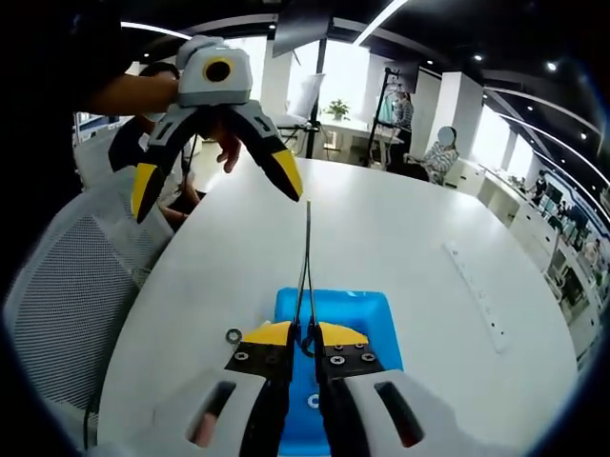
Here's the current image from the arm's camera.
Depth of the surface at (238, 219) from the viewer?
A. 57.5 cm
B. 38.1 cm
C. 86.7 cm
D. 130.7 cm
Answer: B. 38.1 cm
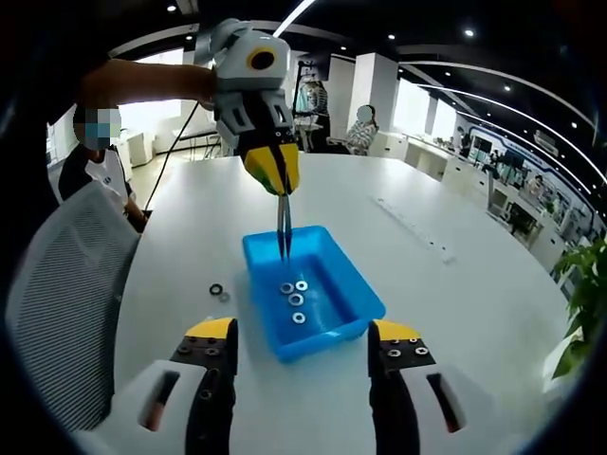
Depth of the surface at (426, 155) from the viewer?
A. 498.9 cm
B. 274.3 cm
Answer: B. 274.3 cm
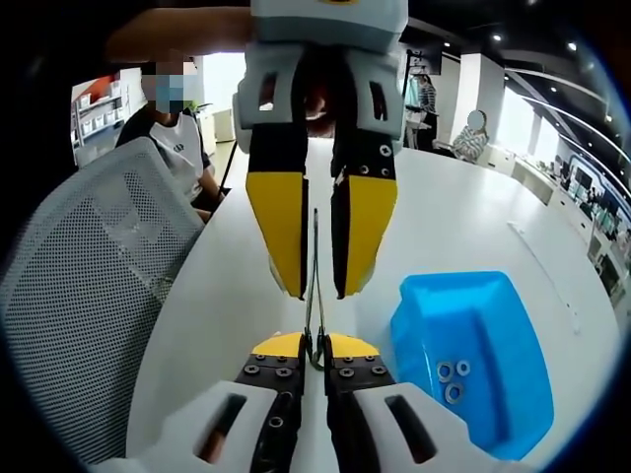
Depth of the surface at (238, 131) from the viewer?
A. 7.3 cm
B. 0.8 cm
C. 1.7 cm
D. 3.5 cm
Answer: A. 7.3 cm
